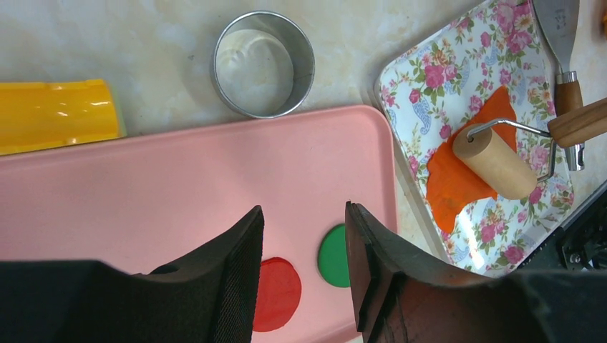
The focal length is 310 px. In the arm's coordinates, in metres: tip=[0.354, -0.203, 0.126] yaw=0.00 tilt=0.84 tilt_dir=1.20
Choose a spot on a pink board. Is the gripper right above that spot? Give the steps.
Pink board: pixel (123, 201)
Where the gripper would land: (258, 183)
Error right in the image ≈ -0.095 m
Error up in the image ≈ -0.008 m
Image right, in the arm's axes = (cos(yaw), sin(yaw)) = (cos(0.00), sin(0.00)) = (1.000, 0.000)
Image up, in the arm's axes = (-sin(yaw), cos(yaw)) = (0.000, 1.000)
Move = error right × image right + error up × image up = -0.095 × (1.000, 0.000) + (-0.008) × (0.000, 1.000) = (-0.095, -0.008) m
Goal = tip + move = (0.354, -0.203) + (-0.095, -0.008) = (0.259, -0.211) m
Distance to move = √((-0.095)² + (-0.008)²) = 0.095 m
Lined up (within 0.02 m)? 0.095 ≥ 0.02, so no
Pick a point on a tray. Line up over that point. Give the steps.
Tray: pixel (483, 53)
Where the gripper would land: (258, 183)
Error right in the image ≈ 0.242 m
Error up in the image ≈ 0.126 m
Image right, in the arm's axes = (cos(yaw), sin(yaw)) = (cos(0.00), sin(0.00)) = (1.000, 0.000)
Image up, in the arm's axes = (-sin(yaw), cos(yaw)) = (0.000, 1.000)
Move = error right × image right + error up × image up = 0.242 × (1.000, 0.000) + 0.126 × (0.000, 1.000) = (0.242, 0.126) m
Goal = tip + move = (0.354, -0.203) + (0.242, 0.126) = (0.596, -0.077) m
Distance to move = √(0.242² + 0.126²) = 0.273 m
Lined up to begin with (within 0.02 m)? 0.273 ≥ 0.02, so no
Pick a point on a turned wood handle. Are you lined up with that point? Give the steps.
Turned wood handle: pixel (578, 125)
Where the gripper would land: (258, 183)
Error right in the image ≈ 0.257 m
Error up in the image ≈ 0.048 m
Image right, in the arm's axes = (cos(yaw), sin(yaw)) = (cos(0.00), sin(0.00)) = (1.000, 0.000)
Image up, in the arm's axes = (-sin(yaw), cos(yaw)) = (0.000, 1.000)
Move = error right × image right + error up × image up = 0.257 × (1.000, 0.000) + 0.048 × (0.000, 1.000) = (0.257, 0.048) m
Goal = tip + move = (0.354, -0.203) + (0.257, 0.048) = (0.611, -0.155) m
Distance to move = √(0.257² + 0.048²) = 0.261 m
Lined up (within 0.02 m)? 0.261 ≥ 0.02, so no
